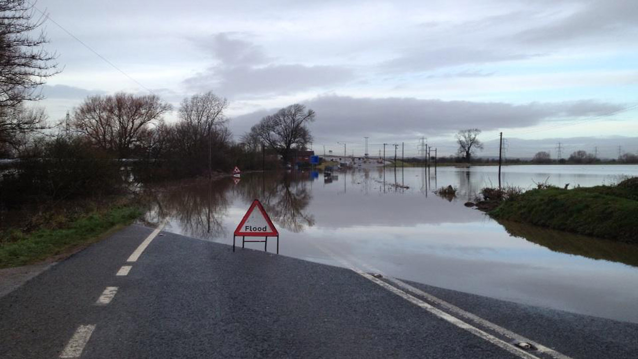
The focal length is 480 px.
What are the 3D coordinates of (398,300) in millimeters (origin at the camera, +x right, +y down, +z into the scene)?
(1029, 1568, 6188)

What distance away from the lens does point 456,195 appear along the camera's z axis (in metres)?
33.8

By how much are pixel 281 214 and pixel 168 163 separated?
102ft

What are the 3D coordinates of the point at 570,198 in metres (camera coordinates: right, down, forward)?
(9.39, 0.71, 17.75)

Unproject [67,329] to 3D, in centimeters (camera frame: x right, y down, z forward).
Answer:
(-253, 151, 479)

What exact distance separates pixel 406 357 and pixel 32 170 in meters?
23.0

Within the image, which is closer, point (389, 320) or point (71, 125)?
point (389, 320)

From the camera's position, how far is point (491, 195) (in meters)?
26.5

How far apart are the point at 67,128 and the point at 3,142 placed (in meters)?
6.96

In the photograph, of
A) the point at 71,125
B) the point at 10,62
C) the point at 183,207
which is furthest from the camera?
the point at 71,125

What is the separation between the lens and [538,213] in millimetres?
18500

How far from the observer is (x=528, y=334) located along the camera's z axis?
495cm

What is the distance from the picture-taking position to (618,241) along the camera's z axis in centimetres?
1353

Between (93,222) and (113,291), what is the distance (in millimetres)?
8100

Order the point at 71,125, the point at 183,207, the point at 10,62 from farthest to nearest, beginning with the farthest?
the point at 71,125 > the point at 183,207 > the point at 10,62

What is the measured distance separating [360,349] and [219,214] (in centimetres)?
1560

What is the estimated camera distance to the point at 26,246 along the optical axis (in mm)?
9484

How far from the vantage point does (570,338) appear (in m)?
4.82

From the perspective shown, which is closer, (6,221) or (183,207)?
(6,221)

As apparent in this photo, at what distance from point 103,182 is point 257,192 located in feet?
37.8

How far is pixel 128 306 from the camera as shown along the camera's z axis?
18.5ft

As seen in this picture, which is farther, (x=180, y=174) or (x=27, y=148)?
(x=180, y=174)

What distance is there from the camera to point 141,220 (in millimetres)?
16312
